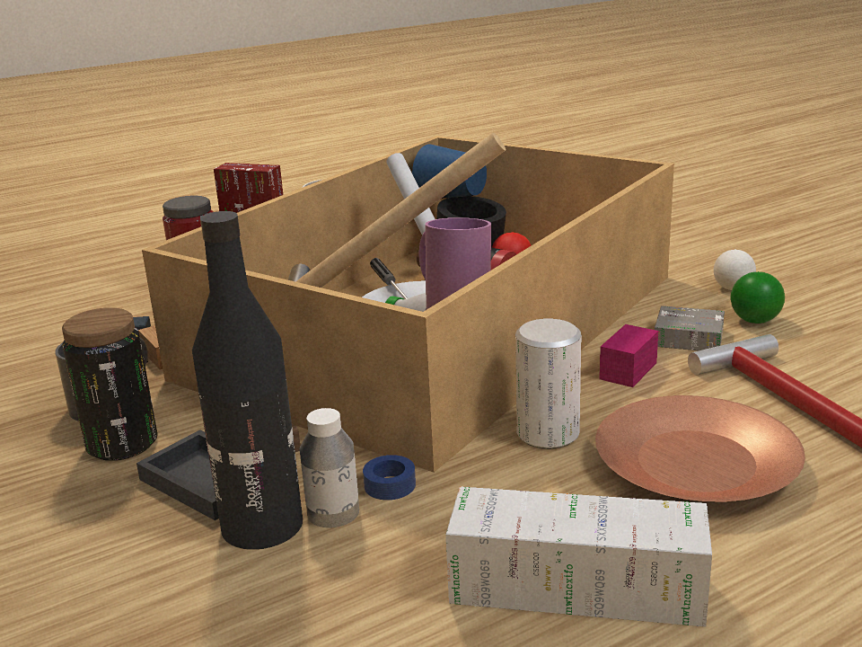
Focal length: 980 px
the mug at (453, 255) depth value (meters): 1.05
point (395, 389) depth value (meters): 0.98
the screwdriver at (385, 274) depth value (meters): 1.38
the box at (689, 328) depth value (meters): 1.21
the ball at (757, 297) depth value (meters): 1.23
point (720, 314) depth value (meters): 1.24
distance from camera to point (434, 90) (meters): 2.80
